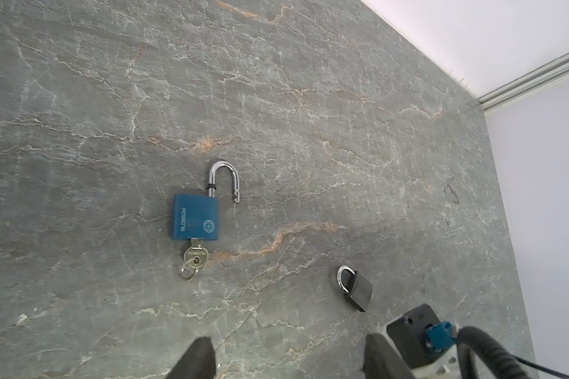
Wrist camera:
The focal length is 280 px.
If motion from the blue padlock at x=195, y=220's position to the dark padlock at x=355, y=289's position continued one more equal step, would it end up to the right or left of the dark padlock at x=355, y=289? Right
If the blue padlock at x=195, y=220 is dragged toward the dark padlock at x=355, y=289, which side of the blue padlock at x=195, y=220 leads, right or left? Right
